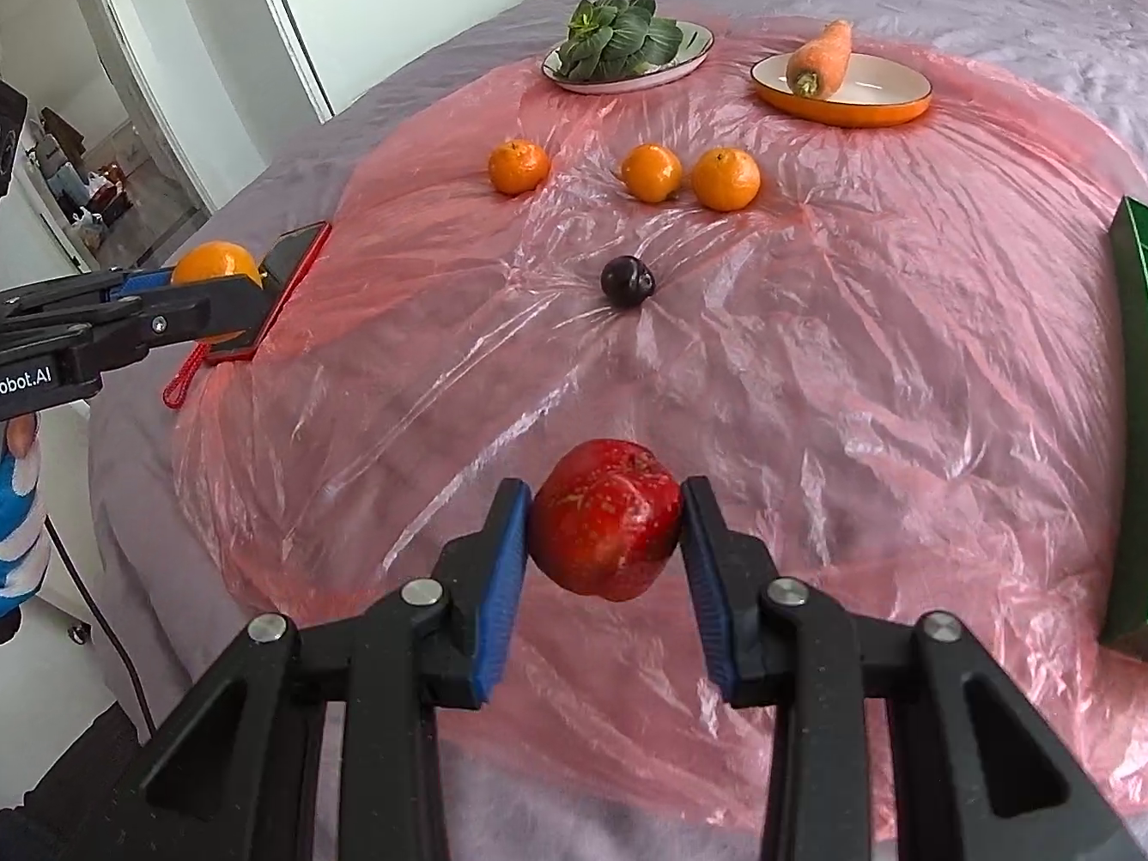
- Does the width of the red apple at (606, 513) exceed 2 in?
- No.
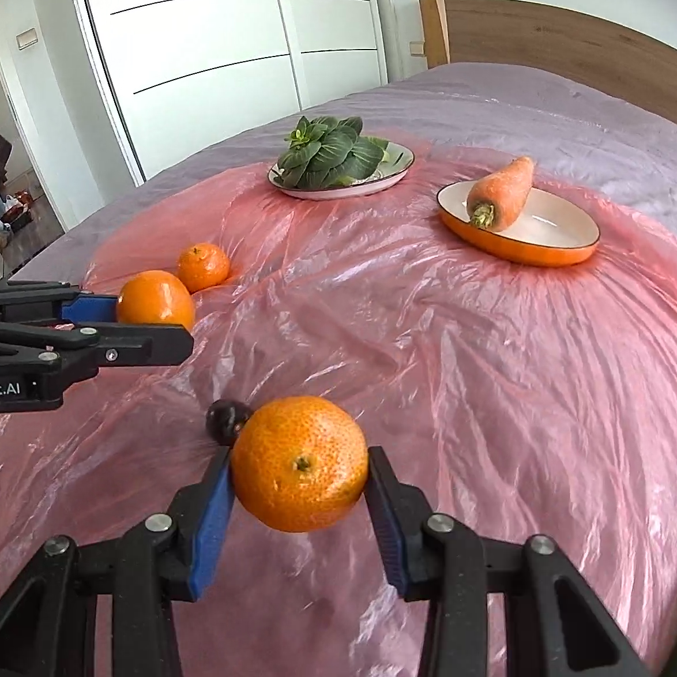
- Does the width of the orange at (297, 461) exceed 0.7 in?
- Yes.
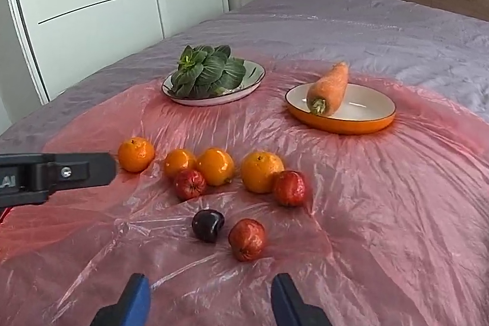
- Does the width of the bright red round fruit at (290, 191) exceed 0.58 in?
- Yes.
